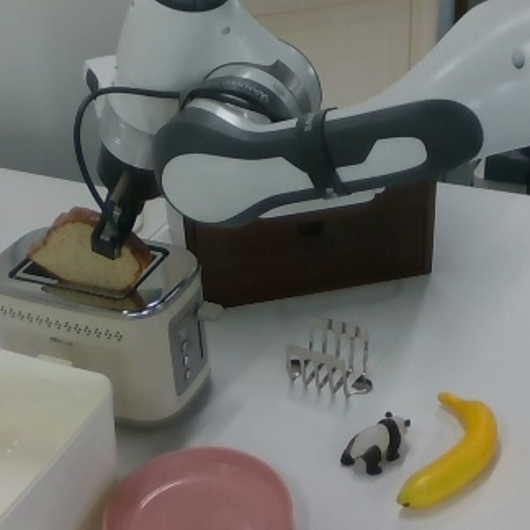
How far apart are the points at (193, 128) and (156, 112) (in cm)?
11.2
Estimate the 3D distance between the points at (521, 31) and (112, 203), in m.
0.432
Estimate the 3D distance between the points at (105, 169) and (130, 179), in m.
0.028
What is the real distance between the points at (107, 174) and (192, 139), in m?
0.207
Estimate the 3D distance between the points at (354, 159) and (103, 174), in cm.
31.1
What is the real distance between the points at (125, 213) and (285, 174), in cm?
26.6
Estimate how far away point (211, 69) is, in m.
0.825
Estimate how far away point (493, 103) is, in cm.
68.0
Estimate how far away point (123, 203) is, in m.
0.960
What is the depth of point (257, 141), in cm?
74.0
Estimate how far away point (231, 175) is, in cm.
75.2
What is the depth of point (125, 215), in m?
0.970
